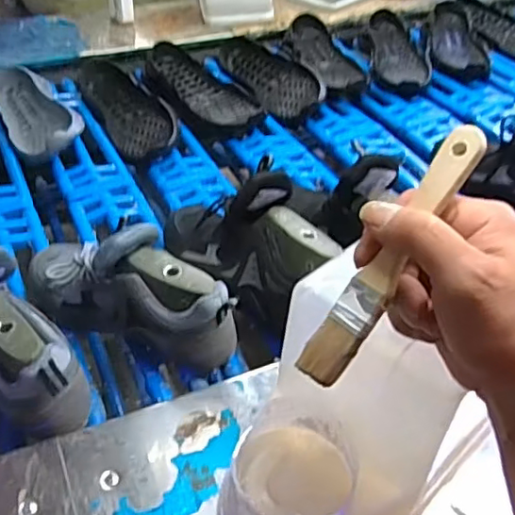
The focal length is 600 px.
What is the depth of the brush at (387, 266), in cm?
33.5
